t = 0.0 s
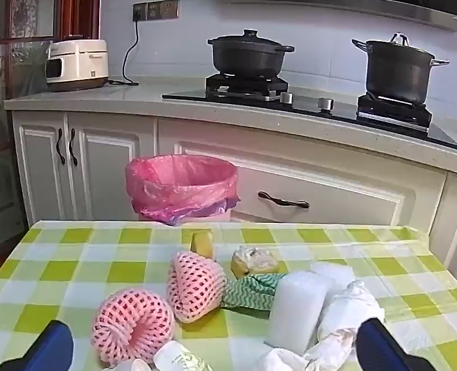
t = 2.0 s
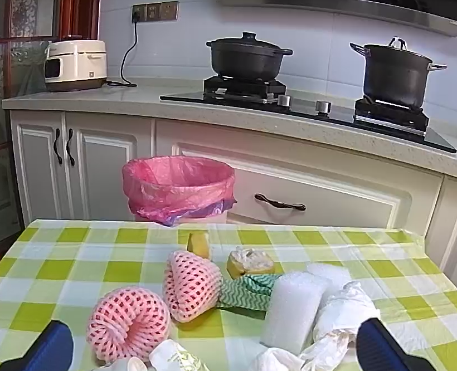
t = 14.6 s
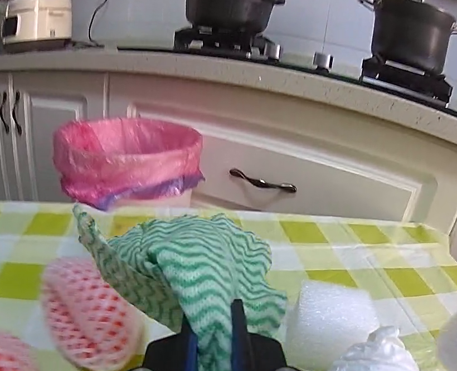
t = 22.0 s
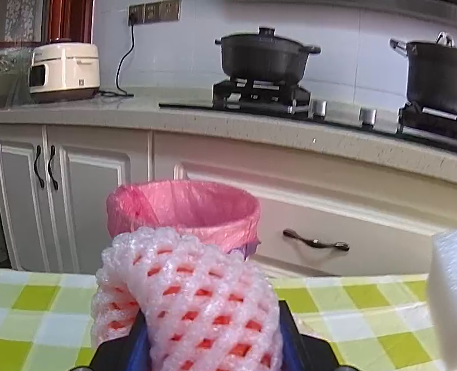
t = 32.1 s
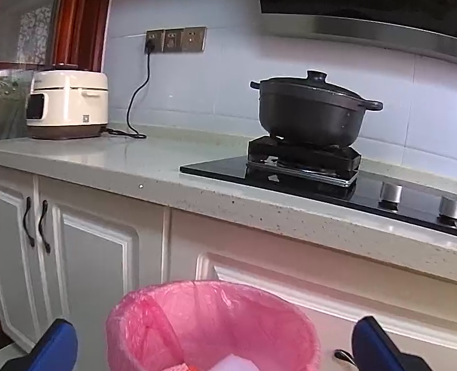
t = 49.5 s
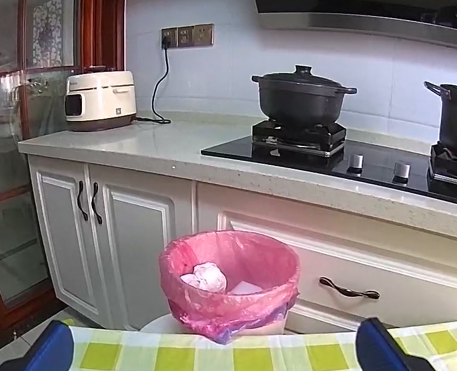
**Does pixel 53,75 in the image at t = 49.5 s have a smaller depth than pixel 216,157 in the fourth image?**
nope

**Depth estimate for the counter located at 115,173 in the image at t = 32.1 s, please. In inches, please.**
22 inches

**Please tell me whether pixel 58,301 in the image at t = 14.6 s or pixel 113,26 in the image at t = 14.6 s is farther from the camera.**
pixel 113,26 in the image at t = 14.6 s

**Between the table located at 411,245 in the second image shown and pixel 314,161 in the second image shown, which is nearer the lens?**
the table located at 411,245 in the second image shown

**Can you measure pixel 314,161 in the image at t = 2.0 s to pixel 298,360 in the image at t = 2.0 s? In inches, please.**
21 inches

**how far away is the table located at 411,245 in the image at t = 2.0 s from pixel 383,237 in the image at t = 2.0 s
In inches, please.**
3 inches

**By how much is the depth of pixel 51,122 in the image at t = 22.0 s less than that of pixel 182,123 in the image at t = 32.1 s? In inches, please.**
14 inches

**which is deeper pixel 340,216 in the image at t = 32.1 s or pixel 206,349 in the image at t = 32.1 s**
pixel 206,349 in the image at t = 32.1 s

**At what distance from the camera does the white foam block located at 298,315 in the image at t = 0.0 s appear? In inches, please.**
14 inches

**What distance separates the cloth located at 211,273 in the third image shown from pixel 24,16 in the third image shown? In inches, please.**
51 inches

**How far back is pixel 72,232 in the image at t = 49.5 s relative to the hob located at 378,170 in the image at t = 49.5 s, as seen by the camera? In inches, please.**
15 inches

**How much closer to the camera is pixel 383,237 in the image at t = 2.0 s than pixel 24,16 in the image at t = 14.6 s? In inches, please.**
12 inches

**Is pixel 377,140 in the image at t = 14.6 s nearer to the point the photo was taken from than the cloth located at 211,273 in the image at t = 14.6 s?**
nope

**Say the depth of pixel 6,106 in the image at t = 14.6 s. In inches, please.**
34 inches

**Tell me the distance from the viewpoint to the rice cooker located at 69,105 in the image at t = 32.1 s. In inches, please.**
38 inches

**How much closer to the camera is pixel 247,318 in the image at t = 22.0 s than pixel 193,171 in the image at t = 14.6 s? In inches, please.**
18 inches

